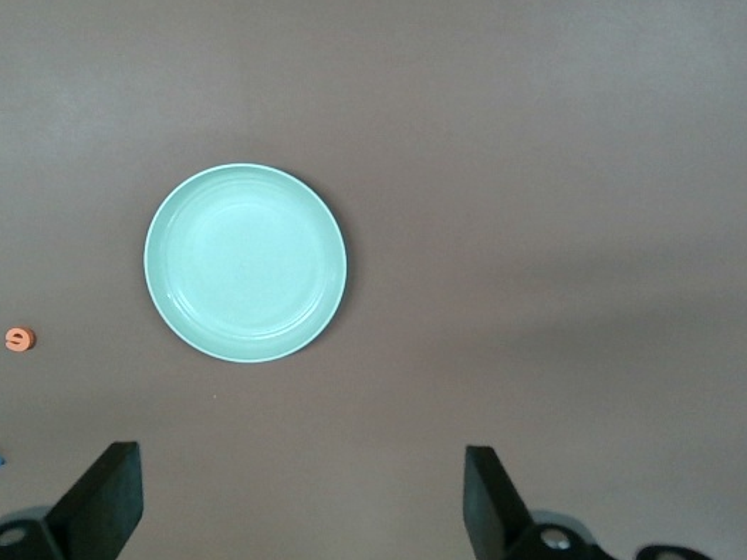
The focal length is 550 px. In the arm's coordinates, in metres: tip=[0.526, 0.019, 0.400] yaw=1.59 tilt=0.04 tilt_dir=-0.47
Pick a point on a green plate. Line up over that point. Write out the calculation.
Green plate: pixel (244, 245)
Where the gripper would land: (336, 260)
Error right in the image ≈ -0.093 m
Error up in the image ≈ 0.015 m
Image right, in the arm's axes = (cos(yaw), sin(yaw)) = (cos(1.59), sin(1.59)) = (-0.019, 1.000)
Image up, in the arm's axes = (-sin(yaw), cos(yaw)) = (-1.000, -0.019)
Move = error right × image right + error up × image up = -0.093 × (-0.019, 1.000) + 0.015 × (-1.000, -0.019) = (-0.013, -0.093) m
Goal = tip + move = (0.526, 0.019) + (-0.013, -0.093) = (0.513, -0.074) m
Length of the move = √((-0.013)² + (-0.093)²) = 0.094 m
Lined up to begin with (within 0.02 m)? 0.094 ≥ 0.02, so no
